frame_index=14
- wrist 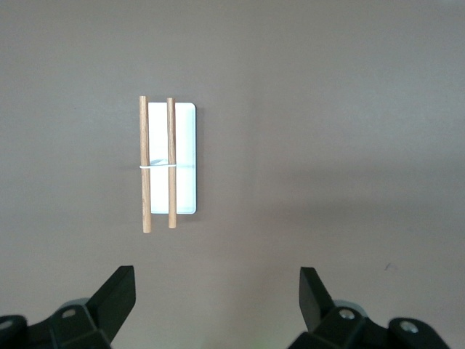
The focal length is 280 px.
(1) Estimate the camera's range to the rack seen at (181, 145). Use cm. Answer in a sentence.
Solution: The distance between the camera and the rack seen at (181, 145) comes out to 61.2 cm.
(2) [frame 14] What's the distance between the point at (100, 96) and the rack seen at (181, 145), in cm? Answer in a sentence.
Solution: The straight-line distance between the point at (100, 96) and the rack seen at (181, 145) is 20.6 cm.
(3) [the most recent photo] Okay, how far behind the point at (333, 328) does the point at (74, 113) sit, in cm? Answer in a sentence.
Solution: The depth gap between the point at (333, 328) and the farther point at (74, 113) is 51.0 cm.
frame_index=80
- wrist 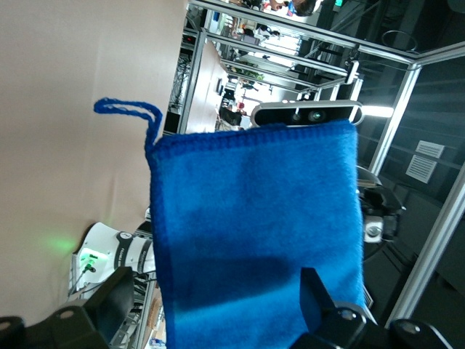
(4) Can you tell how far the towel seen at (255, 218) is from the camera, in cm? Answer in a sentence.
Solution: The distance between the lens and the towel seen at (255, 218) is 15.0 cm.
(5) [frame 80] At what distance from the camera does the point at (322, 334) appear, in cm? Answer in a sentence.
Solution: The distance between the lens and the point at (322, 334) is 9.5 cm.
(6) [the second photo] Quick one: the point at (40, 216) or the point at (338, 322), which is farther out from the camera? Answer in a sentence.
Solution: Between the point at (338, 322) and the point at (40, 216), the object deeper in the scene is the point at (40, 216).
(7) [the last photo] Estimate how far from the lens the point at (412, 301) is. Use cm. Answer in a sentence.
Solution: The range from the camera to the point at (412, 301) is 96.9 cm.
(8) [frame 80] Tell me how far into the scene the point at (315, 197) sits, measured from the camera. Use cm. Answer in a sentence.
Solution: Along the camera's viewing axis, the point at (315, 197) is 15.5 cm out.
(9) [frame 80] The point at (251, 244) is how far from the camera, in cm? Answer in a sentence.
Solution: By my estimate, the point at (251, 244) is 15.1 cm from the camera.
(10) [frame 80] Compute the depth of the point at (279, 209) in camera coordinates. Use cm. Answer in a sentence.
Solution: The range from the camera to the point at (279, 209) is 15.2 cm.
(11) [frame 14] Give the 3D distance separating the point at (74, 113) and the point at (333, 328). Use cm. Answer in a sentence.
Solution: Measured in 3D, the distance from the point at (74, 113) to the point at (333, 328) is 66.7 cm.
